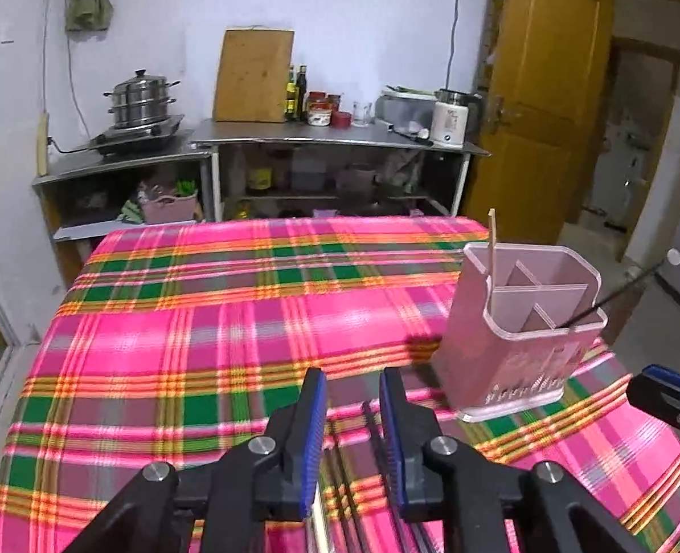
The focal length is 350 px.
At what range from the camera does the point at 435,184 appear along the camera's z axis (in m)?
1.69

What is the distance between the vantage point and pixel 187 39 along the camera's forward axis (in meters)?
1.21

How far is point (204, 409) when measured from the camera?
294 mm

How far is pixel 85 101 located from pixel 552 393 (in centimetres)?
196.6

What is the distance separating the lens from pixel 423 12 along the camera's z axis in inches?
53.15

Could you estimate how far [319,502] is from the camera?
0.764 ft

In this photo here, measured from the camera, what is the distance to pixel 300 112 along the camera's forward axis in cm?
148.2

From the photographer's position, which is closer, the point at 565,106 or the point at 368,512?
the point at 368,512

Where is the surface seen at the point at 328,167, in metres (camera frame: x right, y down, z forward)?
(-0.058, -0.516, 1.611)

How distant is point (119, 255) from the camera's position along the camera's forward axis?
0.50 metres

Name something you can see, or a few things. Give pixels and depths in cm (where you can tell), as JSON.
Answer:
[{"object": "wooden chopstick", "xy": [492, 238]}, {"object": "dark chopstick", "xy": [631, 283]}, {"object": "pink divided utensil holder", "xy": [514, 345], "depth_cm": 25.3}, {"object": "plaid table", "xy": [189, 345], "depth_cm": 35.8}]

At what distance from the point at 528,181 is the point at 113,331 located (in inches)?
73.98

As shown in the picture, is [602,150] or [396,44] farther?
[602,150]

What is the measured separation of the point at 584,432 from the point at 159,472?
1.305 feet

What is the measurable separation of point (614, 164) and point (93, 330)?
4.25 m

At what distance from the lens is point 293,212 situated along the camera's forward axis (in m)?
1.70

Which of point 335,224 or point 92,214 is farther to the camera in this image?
point 92,214

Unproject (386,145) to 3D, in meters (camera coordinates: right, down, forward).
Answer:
(0.170, -0.494, 1.243)
